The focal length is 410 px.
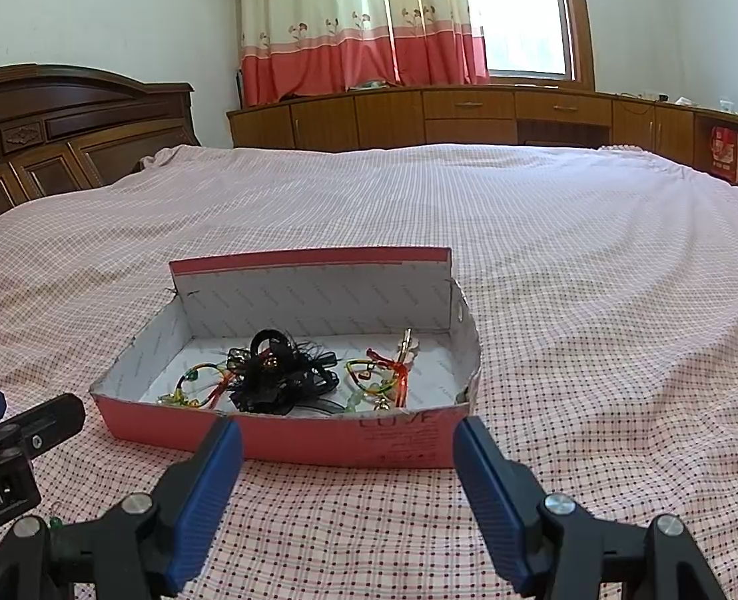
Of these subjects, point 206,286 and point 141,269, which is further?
point 141,269

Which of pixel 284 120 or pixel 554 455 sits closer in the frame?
pixel 554 455

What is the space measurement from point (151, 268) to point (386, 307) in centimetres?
39.7

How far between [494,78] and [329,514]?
2.731 metres

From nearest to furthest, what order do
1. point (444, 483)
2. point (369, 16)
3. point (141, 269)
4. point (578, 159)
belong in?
point (444, 483) → point (141, 269) → point (578, 159) → point (369, 16)

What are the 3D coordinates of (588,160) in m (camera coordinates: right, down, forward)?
(0.682, -0.437, 1.083)

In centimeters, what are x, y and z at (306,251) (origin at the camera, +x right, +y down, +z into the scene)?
(-5.6, -4.4, 36.1)

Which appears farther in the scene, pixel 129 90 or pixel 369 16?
pixel 369 16

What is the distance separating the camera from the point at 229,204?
82.4 cm

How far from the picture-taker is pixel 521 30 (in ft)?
6.948

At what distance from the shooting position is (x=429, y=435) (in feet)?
0.746

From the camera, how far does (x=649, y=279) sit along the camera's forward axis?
41.6 cm

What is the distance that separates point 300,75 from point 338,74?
24.3 centimetres

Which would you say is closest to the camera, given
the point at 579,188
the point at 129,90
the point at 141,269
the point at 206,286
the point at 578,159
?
the point at 206,286

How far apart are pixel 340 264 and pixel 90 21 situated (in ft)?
5.939

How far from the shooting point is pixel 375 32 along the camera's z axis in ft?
7.155

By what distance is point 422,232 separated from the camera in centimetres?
60.5

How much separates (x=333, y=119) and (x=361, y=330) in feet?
7.007

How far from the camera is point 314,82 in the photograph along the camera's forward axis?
232.7cm

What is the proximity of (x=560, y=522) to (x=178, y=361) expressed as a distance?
385mm

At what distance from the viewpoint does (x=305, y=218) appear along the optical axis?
0.718 metres

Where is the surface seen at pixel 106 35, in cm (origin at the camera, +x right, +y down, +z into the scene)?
(-112.7, -119.7, 124.3)

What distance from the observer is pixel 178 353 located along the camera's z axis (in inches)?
15.32
